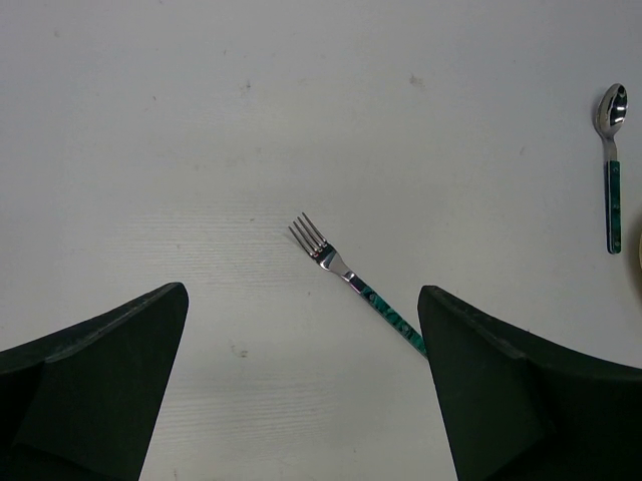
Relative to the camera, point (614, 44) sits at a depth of 52 cm.
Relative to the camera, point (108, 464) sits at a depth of 9 cm.
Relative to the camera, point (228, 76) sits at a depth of 41 cm.
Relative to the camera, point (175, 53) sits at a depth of 40 cm.
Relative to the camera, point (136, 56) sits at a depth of 39 cm.
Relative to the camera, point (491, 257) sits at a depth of 43 cm.
